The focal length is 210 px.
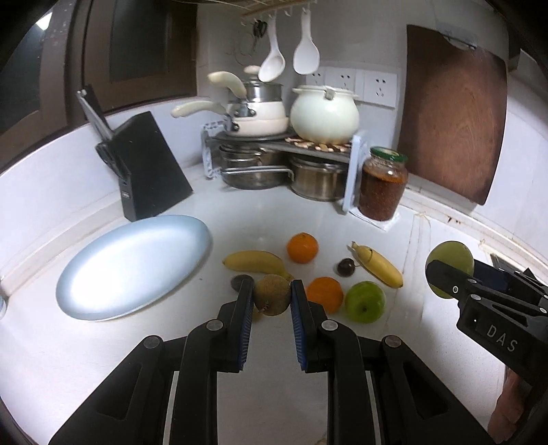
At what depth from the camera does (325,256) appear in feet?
1.084

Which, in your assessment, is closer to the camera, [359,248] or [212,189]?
[359,248]

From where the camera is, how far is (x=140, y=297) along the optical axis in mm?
246

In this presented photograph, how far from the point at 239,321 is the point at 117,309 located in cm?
25.7

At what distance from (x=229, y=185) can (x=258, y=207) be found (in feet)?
0.486

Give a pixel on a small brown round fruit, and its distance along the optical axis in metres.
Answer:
(271, 295), 0.111 metres

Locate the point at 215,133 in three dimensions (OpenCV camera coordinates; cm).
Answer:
(-15.3, -27.3, 52.2)

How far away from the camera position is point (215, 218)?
1.379 feet

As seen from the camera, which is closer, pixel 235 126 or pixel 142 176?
pixel 142 176

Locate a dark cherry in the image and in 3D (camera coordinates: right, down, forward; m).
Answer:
[345, 267], at (0.105, 0.050, 0.283)

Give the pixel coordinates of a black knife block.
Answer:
(151, 171)

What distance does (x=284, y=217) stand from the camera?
1.392 feet

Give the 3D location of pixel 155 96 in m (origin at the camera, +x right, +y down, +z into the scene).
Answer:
(-0.329, -0.387, 0.436)

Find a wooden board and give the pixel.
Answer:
(452, 127)

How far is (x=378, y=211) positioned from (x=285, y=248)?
0.220 metres

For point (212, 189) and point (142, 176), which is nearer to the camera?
point (142, 176)

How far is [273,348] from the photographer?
207 mm

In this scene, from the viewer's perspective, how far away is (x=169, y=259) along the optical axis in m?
0.314

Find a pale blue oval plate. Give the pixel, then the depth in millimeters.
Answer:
[134,265], 297 millimeters

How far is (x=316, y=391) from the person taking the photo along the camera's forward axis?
163 millimetres

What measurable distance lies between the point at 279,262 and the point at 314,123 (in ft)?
0.966

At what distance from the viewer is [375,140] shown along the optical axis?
1.502 ft
